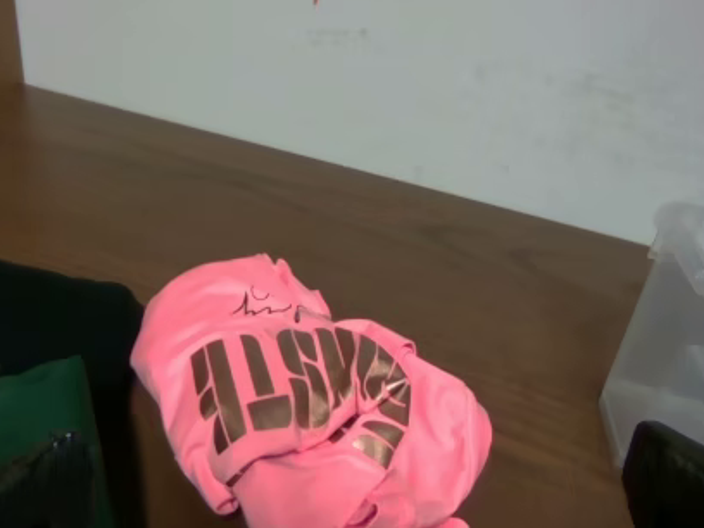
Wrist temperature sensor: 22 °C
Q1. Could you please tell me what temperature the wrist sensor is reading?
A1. 22 °C

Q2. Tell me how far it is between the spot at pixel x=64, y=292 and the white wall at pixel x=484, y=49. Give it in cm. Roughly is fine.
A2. 43cm

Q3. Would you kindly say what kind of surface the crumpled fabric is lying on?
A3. A brown wood-grain surface

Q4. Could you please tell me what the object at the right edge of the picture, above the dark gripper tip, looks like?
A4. A translucent plastic container

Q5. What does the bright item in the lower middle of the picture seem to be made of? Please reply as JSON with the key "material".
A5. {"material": "fabric"}

